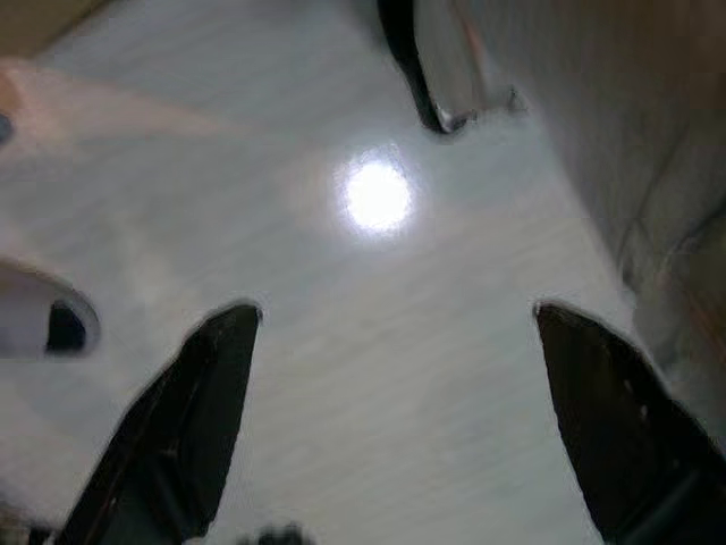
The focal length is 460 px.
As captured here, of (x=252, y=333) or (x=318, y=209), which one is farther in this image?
(x=318, y=209)

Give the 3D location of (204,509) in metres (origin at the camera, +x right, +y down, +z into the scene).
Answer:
(-0.028, 0.041, 0.079)

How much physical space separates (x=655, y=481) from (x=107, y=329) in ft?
2.316

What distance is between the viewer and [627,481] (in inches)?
2.97

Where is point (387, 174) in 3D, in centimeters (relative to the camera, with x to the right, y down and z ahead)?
(2.7, -12.3, 59.4)

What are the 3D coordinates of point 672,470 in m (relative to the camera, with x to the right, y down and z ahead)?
(0.045, 0.030, 0.068)

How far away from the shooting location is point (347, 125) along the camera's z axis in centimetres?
56.2

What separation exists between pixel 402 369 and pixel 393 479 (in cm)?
24.0

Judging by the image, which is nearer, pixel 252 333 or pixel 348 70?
pixel 252 333

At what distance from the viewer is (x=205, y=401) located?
0.079m

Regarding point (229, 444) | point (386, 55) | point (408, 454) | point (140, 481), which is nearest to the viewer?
point (140, 481)

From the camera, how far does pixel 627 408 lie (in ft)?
0.251

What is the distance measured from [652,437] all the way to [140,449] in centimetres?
7.8

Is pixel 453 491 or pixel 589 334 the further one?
pixel 453 491

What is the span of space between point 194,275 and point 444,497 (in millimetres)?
601

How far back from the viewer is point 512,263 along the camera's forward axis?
65.9 cm

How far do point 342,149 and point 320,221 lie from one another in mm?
98

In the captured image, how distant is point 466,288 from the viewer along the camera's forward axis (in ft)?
2.198

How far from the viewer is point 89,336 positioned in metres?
0.603

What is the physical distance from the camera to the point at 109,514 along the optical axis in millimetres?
61

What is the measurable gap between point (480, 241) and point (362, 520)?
56.4 centimetres

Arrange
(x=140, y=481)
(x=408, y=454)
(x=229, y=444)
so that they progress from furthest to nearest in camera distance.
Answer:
1. (x=408, y=454)
2. (x=229, y=444)
3. (x=140, y=481)

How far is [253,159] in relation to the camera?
0.568 metres
